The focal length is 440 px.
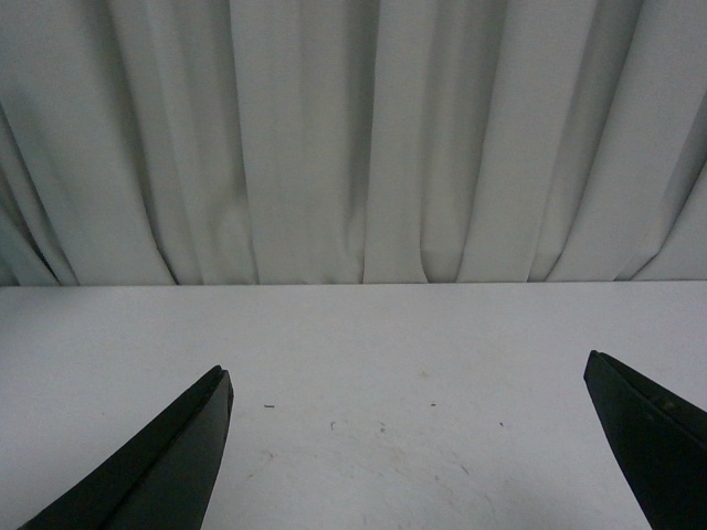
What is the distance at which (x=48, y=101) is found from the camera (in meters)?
0.459

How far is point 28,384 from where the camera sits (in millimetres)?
456

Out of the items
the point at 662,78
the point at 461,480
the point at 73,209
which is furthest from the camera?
the point at 73,209

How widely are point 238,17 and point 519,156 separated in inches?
12.45

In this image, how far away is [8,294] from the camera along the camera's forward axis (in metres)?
0.604

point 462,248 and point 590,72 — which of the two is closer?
point 590,72

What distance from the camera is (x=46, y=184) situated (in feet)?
1.693

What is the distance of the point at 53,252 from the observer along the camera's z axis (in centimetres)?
57.9

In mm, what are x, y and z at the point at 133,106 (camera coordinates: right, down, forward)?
(-248, -184, 489)

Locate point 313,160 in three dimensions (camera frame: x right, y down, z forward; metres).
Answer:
(-0.046, -0.124, 0.495)

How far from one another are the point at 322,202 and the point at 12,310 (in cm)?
43.0

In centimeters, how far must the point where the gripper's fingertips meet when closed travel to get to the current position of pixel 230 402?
3.8

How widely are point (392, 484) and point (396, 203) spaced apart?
0.995 feet

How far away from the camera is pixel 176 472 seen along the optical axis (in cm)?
7.5

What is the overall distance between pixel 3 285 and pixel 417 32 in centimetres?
64.2

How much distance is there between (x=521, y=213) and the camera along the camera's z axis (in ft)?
1.709

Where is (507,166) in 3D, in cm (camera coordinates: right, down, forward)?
(16.9, -11.5, 48.3)

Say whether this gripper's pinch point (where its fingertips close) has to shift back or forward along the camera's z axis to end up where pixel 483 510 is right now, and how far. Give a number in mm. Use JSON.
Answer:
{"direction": "forward", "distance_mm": 232}

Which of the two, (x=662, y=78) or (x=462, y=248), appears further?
(x=462, y=248)

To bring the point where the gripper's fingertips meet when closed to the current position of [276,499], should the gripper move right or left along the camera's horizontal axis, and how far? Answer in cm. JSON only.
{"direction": "left", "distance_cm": 6.8}

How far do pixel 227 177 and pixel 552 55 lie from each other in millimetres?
367

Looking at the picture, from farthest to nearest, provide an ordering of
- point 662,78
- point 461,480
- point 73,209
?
1. point 73,209
2. point 662,78
3. point 461,480

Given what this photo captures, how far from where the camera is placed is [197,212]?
0.534m

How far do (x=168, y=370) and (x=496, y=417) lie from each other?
0.340 m

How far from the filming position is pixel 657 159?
0.472 metres

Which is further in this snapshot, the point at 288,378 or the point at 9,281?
the point at 9,281

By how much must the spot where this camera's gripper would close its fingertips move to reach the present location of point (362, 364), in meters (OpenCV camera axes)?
(0.002, 0.080, 0.374)
